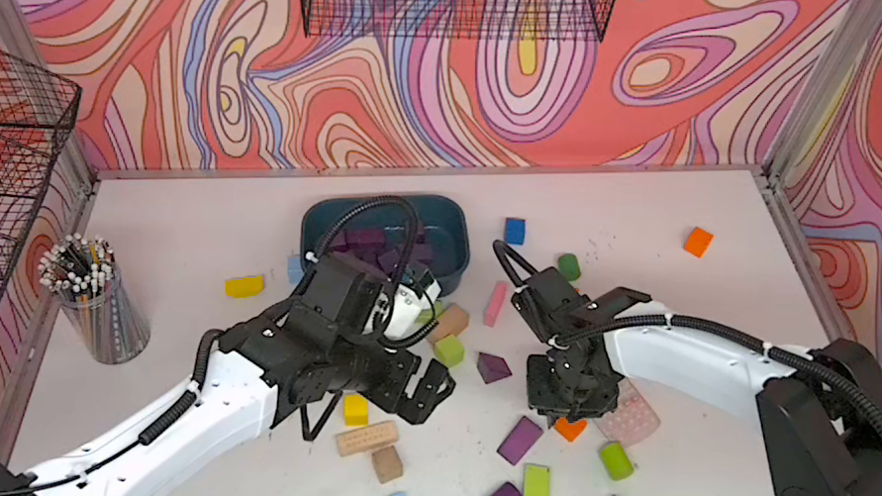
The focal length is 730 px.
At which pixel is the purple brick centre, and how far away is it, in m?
(525, 435), 0.926 m
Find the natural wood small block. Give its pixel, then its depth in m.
(388, 464), 0.884 m
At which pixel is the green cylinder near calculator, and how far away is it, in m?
(614, 456), 0.892 m
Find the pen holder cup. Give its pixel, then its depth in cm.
(82, 275), 86.7 cm
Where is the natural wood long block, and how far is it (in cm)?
(382, 434), 92.1 cm
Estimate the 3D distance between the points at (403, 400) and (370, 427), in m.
0.226
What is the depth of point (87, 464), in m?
0.461
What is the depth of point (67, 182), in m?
1.229
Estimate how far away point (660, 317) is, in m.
0.649
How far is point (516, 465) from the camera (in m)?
0.906
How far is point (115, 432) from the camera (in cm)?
49.3
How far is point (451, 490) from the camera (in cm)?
89.1
